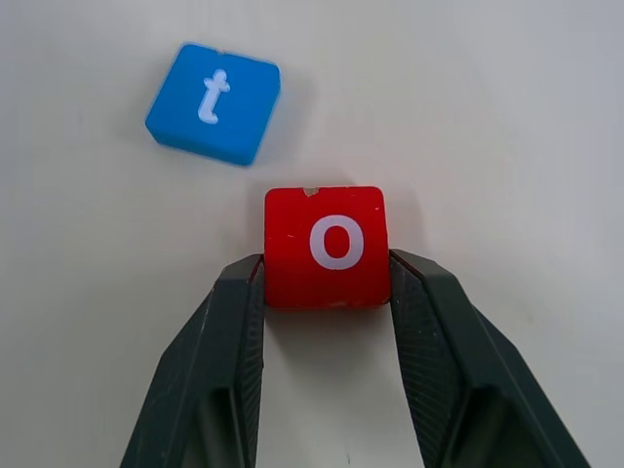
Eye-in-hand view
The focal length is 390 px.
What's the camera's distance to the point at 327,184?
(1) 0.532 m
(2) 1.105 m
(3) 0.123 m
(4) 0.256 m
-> (3)
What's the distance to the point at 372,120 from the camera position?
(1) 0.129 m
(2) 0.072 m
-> (1)
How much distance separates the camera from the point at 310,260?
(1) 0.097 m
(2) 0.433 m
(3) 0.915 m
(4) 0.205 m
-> (1)
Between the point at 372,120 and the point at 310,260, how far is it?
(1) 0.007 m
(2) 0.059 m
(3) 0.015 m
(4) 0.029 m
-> (2)
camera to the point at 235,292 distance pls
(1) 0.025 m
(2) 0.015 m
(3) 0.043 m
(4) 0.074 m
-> (4)
